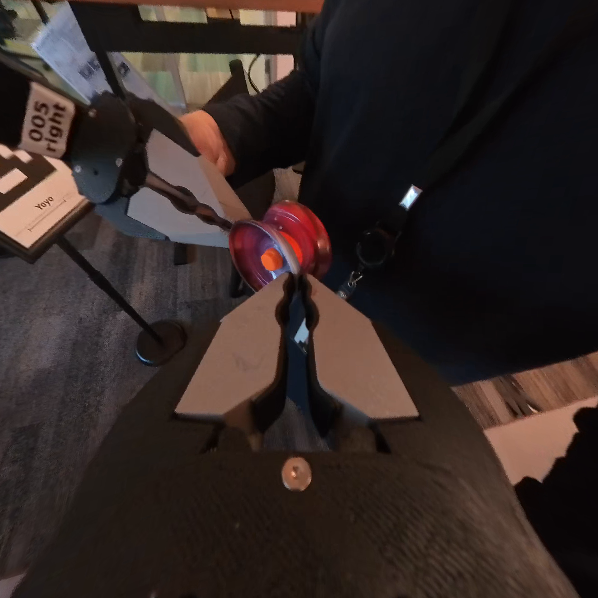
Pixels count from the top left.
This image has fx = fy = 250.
<question>How much distance lies between the yoyo @ (280, 244) and the point at (1, 557), point to point?</question>
<answer>1.558 m</answer>
<question>Which is closest to the camera between the point at (516, 37) and the point at (405, 178)?</question>
<answer>the point at (516, 37)</answer>
<question>Of the yoyo @ (280, 244) and the point at (347, 398), which lies nearer to the camera?</question>
<answer>the point at (347, 398)</answer>
<question>Can you measure the point at (405, 178) to the point at (145, 338)?</question>
<answer>1.418 m</answer>
<question>Which is at less depth: the point at (1, 557) or the point at (36, 426)?</question>
<answer>the point at (1, 557)</answer>
<question>need distance the point at (30, 422) to the point at (347, 398)</question>
<answer>1.619 m</answer>
